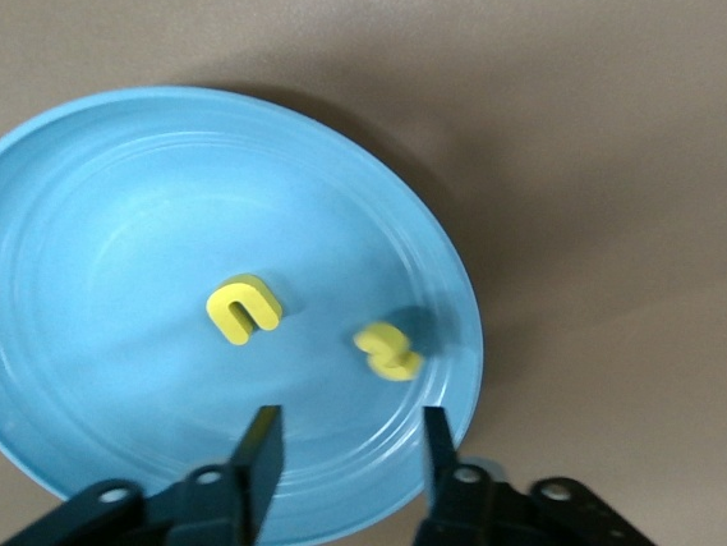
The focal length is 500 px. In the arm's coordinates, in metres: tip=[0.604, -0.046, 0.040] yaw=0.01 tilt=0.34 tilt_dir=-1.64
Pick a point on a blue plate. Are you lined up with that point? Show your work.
Blue plate: pixel (86, 201)
Where the gripper would land: (358, 363)
Error right in the picture ≈ -0.093 m
Error up in the picture ≈ 0.069 m
Picture right, in the arm's axes = (cos(yaw), sin(yaw)) = (cos(0.01), sin(0.01)) = (1.000, 0.010)
Picture up, in the arm's axes = (-sin(yaw), cos(yaw)) = (-0.010, 1.000)
Move = error right × picture right + error up × picture up = -0.093 × (1.000, 0.010) + 0.069 × (-0.010, 1.000) = (-0.094, 0.068) m
New position = tip + move = (0.604, -0.046) + (-0.094, 0.068) = (0.510, 0.022) m
Length of the move = √((-0.094)² + 0.068²) = 0.116 m
Lined up (within 0.02 m)? 0.116 ≥ 0.02, so no
